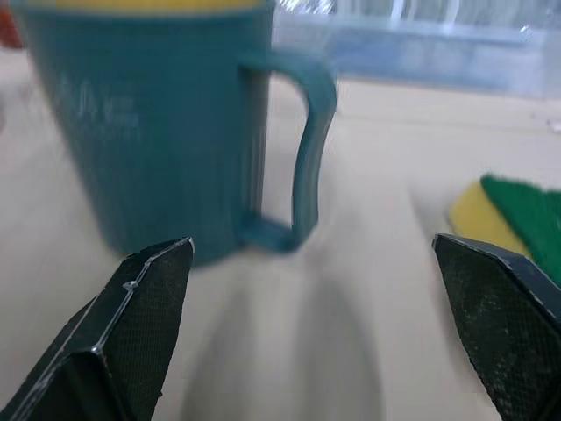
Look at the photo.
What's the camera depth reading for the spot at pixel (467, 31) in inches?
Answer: 12.4 inches
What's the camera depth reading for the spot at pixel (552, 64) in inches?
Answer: 12.4 inches
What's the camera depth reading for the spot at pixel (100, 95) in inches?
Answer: 3.7 inches
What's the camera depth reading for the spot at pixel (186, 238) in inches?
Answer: 3.8 inches
